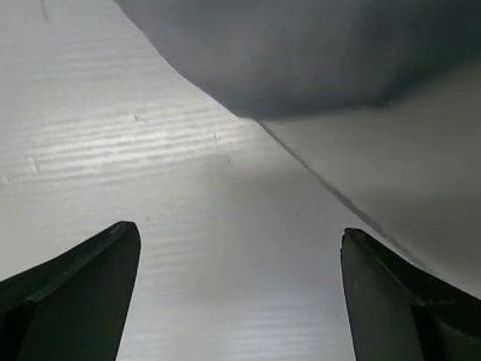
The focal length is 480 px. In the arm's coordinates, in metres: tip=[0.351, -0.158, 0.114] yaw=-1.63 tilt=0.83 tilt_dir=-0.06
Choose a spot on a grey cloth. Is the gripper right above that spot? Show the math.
Grey cloth: at (297, 3)
Spot straight below the gripper: (245, 205)
Offset right in the image ≈ 0.024 m
Offset up in the image ≈ 0.099 m
Image right, in the arm's axes = (cos(yaw), sin(yaw)) = (cos(-1.63), sin(-1.63)) = (-0.059, -0.998)
Image up, in the arm's axes = (-sin(yaw), cos(yaw)) = (0.998, -0.059)
Move = offset right × image right + offset up × image up = 0.024 × (-0.059, -0.998) + 0.099 × (0.998, -0.059) = (0.097, -0.030) m
Target = tip + move = (0.351, -0.158) + (0.097, -0.030) = (0.448, -0.188) m
Length of the move = √(0.097² + (-0.030)²) = 0.102 m
Lined up (within 0.02 m)? 0.102 ≥ 0.02, so no
